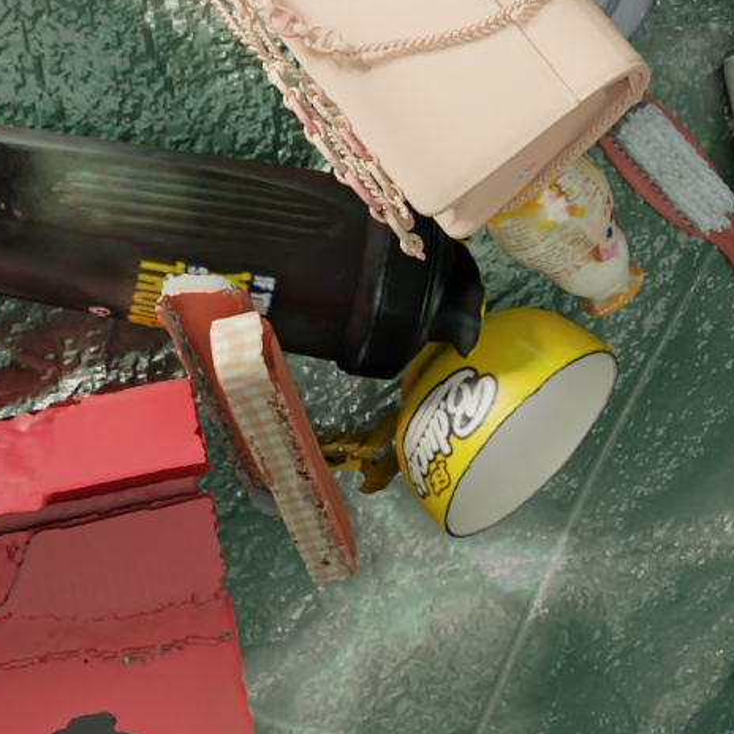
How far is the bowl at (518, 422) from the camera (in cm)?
70.5
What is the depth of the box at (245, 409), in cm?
63.6
